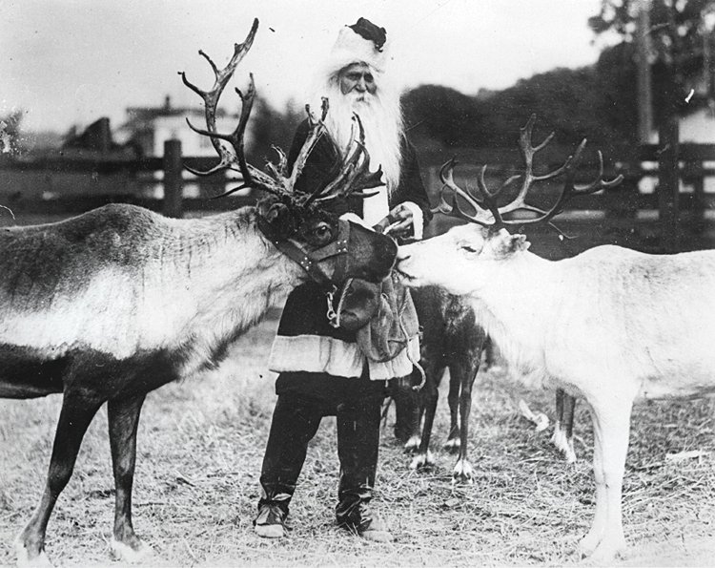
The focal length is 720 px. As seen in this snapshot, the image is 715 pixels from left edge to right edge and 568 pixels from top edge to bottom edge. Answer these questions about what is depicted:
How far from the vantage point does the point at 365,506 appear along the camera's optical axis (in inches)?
187

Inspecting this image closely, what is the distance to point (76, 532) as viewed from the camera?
4.77m

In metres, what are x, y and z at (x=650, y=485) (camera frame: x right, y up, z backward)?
(2.19, -1.50, -5.35)

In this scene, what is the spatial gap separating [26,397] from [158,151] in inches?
115

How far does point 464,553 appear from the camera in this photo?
4.56 m

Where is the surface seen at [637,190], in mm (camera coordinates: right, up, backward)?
(2735, 913, -7016)

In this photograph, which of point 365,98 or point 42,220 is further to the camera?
point 42,220

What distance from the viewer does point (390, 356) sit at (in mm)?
4590

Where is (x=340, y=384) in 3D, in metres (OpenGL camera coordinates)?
(-0.11, -0.65, -4.69)

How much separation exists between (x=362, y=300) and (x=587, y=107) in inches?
150

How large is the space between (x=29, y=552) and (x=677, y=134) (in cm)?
616

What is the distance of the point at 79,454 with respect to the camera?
20.3 ft

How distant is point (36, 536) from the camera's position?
13.7 ft

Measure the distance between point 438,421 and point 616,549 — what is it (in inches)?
117

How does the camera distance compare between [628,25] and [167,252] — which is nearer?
[167,252]

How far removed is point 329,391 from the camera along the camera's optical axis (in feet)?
15.4

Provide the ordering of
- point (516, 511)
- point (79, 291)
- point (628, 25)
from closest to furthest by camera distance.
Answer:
1. point (79, 291)
2. point (516, 511)
3. point (628, 25)

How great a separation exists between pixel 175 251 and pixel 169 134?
2.40 m

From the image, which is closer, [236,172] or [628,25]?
[236,172]

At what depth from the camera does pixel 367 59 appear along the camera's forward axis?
16.6 feet

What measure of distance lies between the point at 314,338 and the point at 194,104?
292 cm

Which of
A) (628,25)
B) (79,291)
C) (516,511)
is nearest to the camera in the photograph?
(79,291)

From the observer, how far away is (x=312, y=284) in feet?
15.2
